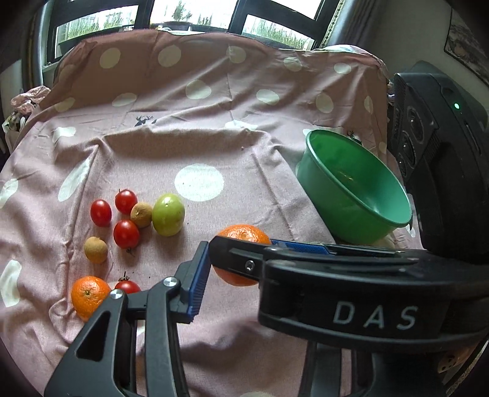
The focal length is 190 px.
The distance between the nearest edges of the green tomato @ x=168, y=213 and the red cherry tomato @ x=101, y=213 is 2.0 in.
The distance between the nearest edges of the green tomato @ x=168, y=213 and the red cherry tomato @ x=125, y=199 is 1.2 in.
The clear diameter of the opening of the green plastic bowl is 7.6 in.
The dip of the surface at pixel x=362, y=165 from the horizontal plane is 79 deg.
